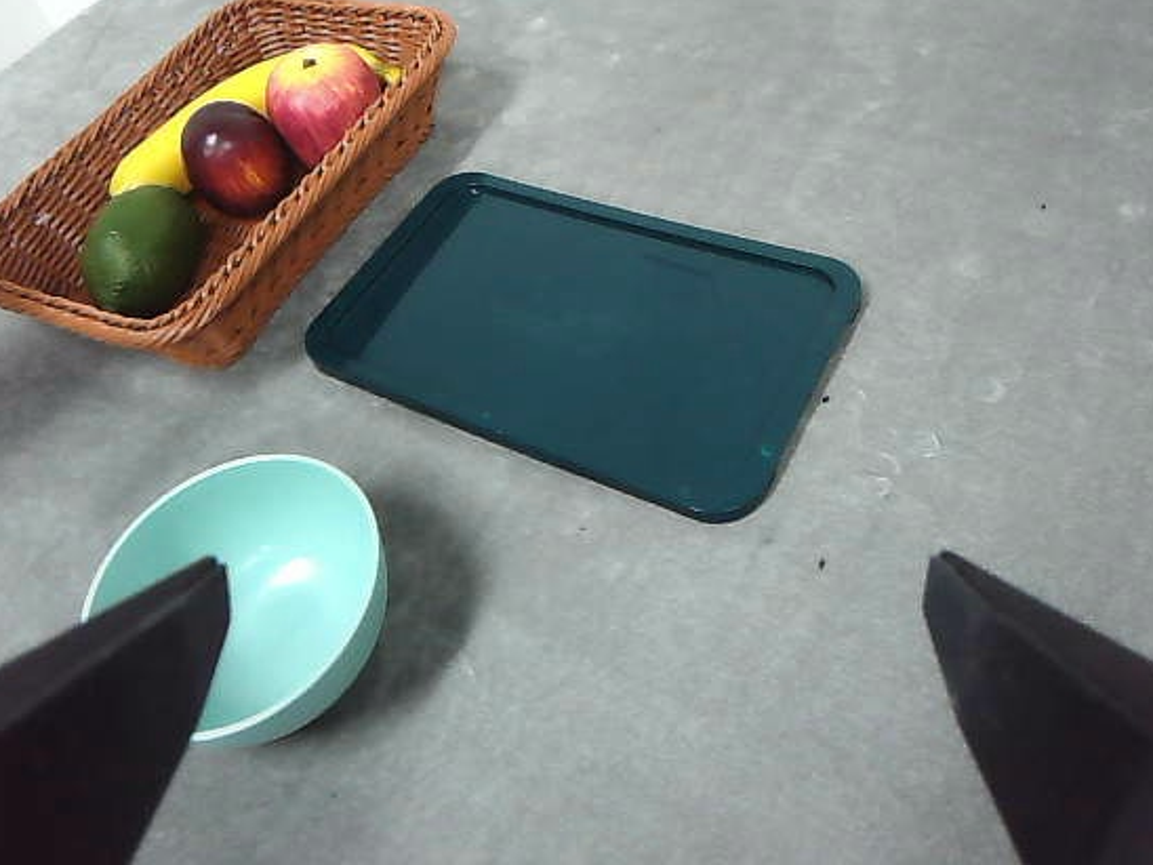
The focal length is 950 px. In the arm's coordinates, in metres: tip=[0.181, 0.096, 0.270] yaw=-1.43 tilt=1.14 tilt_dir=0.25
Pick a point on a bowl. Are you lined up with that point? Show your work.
Bowl: at (291, 527)
Going straight down, the gripper lands: below the picture
Gap right in the picture ≈ -0.181 m
Gap up in the picture ≈ 0.172 m
Picture right, in the arm's axes = (cos(yaw), sin(yaw)) = (cos(-1.43), sin(-1.43)) = (0.140, -0.990)
Picture up, in the arm's axes = (-sin(yaw), cos(yaw)) = (0.990, 0.140)
Move = gap right × picture right + gap up × picture up = -0.181 × (0.140, -0.990) + 0.172 × (0.990, 0.140) = (0.145, 0.203) m
New position = tip + move = (0.181, 0.096) + (0.145, 0.203) = (0.326, 0.299) m
Distance to move = √(0.145² + 0.203²) = 0.249 m
Lined up (within 0.02 m)? 0.249 ≥ 0.02, so no
